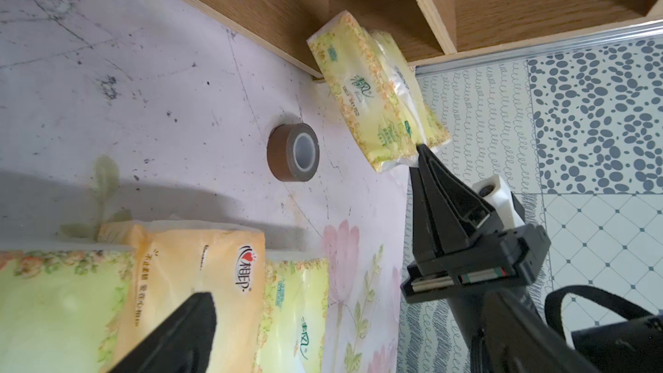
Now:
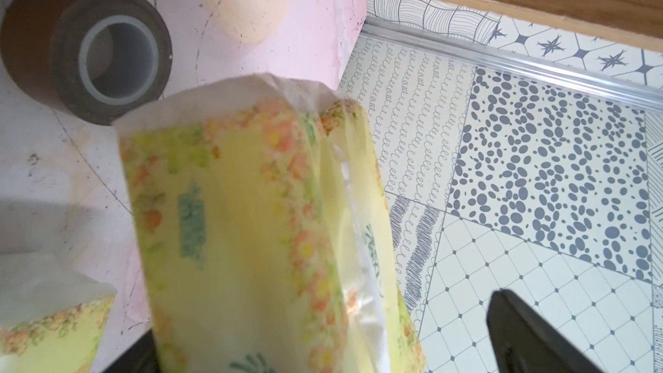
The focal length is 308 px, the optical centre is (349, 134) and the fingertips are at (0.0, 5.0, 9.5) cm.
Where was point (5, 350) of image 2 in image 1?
[305, 267]
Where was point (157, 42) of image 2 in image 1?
[313, 140]
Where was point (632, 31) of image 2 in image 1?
[540, 36]
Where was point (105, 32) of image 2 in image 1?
[298, 140]
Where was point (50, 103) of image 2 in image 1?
[284, 179]
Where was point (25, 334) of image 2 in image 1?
[308, 264]
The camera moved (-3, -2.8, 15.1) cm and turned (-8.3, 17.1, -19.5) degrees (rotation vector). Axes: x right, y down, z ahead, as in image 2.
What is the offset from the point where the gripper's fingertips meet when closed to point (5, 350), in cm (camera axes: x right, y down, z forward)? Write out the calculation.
In image 1: (305, 267)
Lens distortion: small
Without the rotation = (305, 267) rotated by (8.3, -17.1, 19.5) degrees = (171, 190)
Shift in x = 171 - 5 = 166 px
Pixels from centre = 171 - 349 = -178 px
Depth = (focal length × move right - pixels from centre × move ahead) / shift = (308 × (-3) - (-178) × 15.1) / 166 = (-924 - (-2687.8)) / 166 = 1763.8 / 166 = 10.6 cm
Right of the camera ≈ -11.9 cm
Down from the camera ≈ 7.0 cm
From the fingertips = (right, down, depth) - fingertips = (-11.9, 7.0, 10.6) - (0.0, 5.0, 9.5) = (-11.9, 2.0, 1.1) cm
If I closed now, would that point be between the fingertips? no
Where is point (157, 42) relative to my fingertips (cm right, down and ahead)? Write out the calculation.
In image 1: (313, 140)
Lens distortion: small
Without the rotation = (313, 140) rotated by (8.3, -17.1, 19.5) degrees = (222, 64)
Shift in x = 222 - 157 = 65 px
Pixels from centre = 222 - 349 = -127 px
Depth = (focal length × move right - pixels from centre × move ahead) / shift = (308 × (-3) - (-127) × 15.1) / 65 = (-924 - (-1917.7)) / 65 = 993.7 / 65 = 15.3 cm
Right of the camera ≈ -9.5 cm
Down from the camera ≈ -4.3 cm
From the fingertips = (right, down, depth) - fingertips = (-9.5, -4.3, 15.3) - (0.0, 5.0, 9.5) = (-9.5, -9.3, 5.8) cm
If I closed now, would that point be between the fingertips? no
